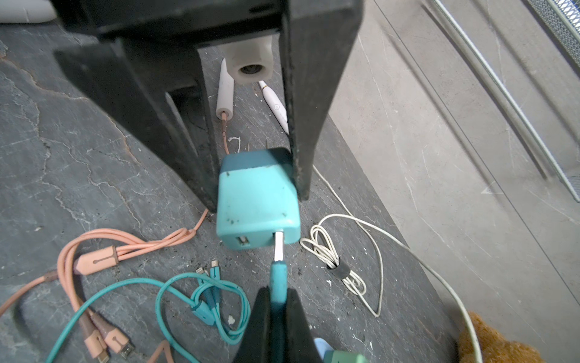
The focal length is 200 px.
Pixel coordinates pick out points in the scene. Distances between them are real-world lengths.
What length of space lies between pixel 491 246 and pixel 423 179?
0.203 metres

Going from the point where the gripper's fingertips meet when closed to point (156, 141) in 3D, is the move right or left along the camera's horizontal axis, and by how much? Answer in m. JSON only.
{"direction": "left", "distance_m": 0.046}

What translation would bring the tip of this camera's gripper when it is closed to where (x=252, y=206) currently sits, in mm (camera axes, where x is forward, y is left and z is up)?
(1, 13, 40)

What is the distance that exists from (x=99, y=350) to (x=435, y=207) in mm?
658

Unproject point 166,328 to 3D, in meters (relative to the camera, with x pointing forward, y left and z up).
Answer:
(0.169, 0.094, -0.114)

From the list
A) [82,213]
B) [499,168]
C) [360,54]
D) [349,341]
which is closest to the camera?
[82,213]

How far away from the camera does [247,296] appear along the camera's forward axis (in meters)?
0.227

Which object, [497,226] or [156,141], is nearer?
[156,141]

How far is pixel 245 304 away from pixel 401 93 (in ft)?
1.815

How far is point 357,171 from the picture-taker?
558 millimetres

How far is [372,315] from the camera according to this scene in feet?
1.138

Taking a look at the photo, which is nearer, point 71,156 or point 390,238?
point 71,156

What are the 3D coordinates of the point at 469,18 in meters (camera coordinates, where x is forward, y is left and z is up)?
(0.404, -0.380, 0.302)

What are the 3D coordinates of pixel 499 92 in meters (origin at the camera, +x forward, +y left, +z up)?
(0.407, -0.442, 0.168)

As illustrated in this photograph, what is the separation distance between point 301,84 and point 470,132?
0.575 meters

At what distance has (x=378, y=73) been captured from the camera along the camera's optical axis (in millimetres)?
520

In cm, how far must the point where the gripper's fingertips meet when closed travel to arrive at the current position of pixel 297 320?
2.5

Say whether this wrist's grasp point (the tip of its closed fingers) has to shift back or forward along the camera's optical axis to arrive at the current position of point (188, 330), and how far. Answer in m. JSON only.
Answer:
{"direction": "forward", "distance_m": 0.086}

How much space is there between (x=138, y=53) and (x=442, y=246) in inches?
27.75

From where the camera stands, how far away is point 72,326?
0.141 meters

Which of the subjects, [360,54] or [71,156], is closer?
[71,156]

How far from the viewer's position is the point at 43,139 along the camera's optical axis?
174 millimetres

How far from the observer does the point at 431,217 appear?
538 millimetres

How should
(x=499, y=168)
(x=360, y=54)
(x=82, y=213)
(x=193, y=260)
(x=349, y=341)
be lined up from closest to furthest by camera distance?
1. (x=82, y=213)
2. (x=193, y=260)
3. (x=349, y=341)
4. (x=499, y=168)
5. (x=360, y=54)

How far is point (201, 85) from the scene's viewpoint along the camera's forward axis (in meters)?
0.108

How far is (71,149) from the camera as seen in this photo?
183mm

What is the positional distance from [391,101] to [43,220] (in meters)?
0.635
